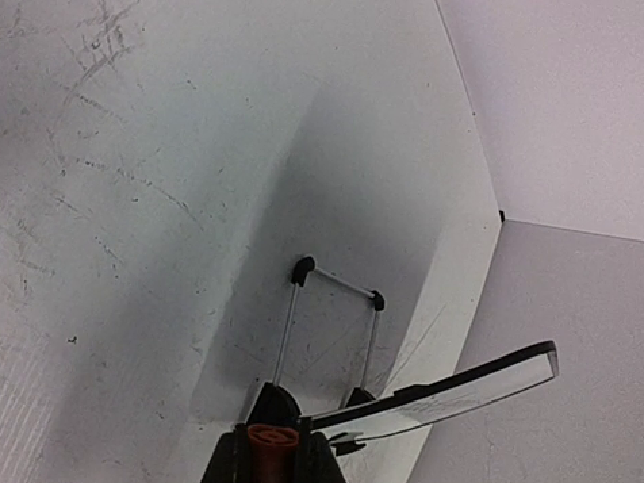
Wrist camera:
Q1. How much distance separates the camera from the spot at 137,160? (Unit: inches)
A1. approx. 9 in

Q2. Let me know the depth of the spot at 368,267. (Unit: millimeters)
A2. approx. 447 mm

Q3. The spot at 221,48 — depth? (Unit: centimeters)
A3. approx. 26 cm

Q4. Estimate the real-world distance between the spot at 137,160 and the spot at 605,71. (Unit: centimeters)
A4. approx. 60 cm

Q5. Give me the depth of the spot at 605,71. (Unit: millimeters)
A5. approx. 520 mm

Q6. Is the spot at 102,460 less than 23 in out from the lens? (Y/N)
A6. Y

